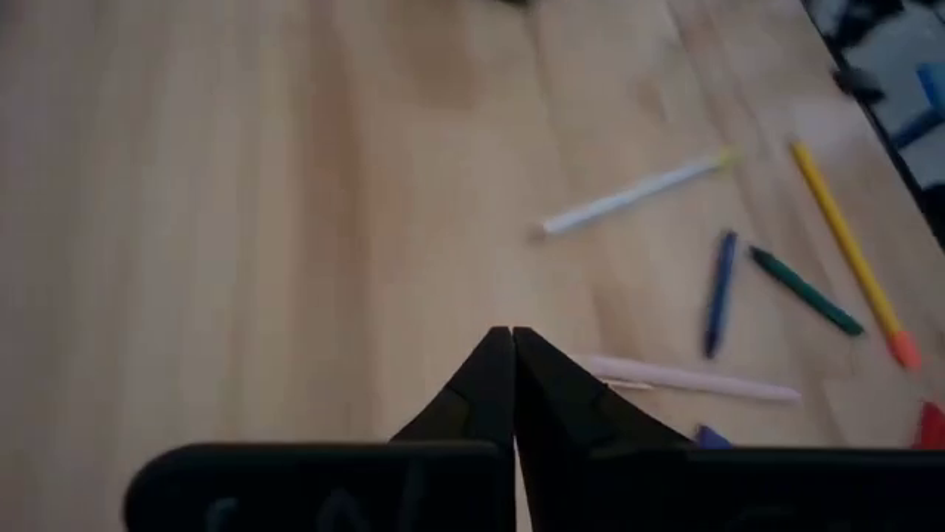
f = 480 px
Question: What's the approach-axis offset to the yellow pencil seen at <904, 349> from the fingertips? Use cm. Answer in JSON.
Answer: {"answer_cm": 17.0}

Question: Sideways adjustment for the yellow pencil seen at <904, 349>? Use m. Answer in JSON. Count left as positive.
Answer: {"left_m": -0.262}

